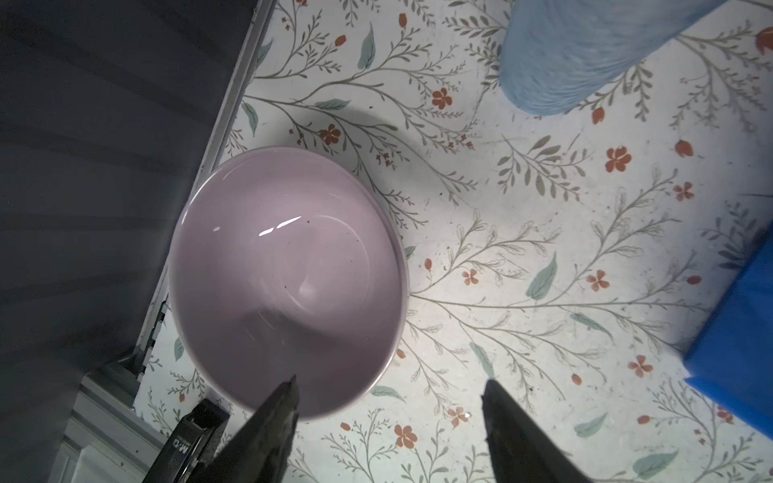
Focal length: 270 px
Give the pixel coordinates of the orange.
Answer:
I can't tell, because I don't see any orange.
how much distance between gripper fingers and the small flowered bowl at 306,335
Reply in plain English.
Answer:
I'd need a view that shows the small flowered bowl, and this one doesn't.
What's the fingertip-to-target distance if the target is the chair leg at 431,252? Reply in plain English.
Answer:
There isn't a chair leg in this view.
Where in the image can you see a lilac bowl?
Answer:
288,276
